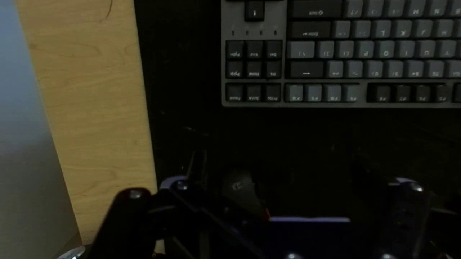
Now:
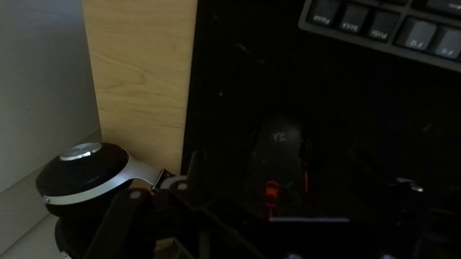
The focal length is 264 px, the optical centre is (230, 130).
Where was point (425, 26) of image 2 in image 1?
[296, 87]
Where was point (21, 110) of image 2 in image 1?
out of view
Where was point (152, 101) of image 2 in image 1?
hidden
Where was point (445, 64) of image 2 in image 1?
[318, 105]
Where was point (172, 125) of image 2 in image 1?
hidden
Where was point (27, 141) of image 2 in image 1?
out of view
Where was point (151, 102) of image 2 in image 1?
hidden
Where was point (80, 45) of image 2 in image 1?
[34, 166]
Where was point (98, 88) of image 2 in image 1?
[72, 196]
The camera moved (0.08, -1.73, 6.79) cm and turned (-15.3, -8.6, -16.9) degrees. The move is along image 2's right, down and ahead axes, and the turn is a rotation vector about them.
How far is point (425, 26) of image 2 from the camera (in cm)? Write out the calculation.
Same point in image 1: (296, 87)
Lens distortion: small
With the camera's turn undone = (296, 87) rotated by (15.3, 8.6, 16.9) degrees = (369, 37)
Parallax in x = 369 − 425 = -56 px
Pixels from centre = 369 − 230 = 139 px
Depth = (focal length × move right − pixels from centre × move ahead) / parallax = (264 × 0.08 − 139 × 6.79) / (-56) = (21.12 − 943.81) / (-56) = -922.69 / (-56) = 16.5 cm
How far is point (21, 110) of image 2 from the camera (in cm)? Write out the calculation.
Same point in image 1: out of view, so can't triangulate
Depth ≈ 62.6 cm
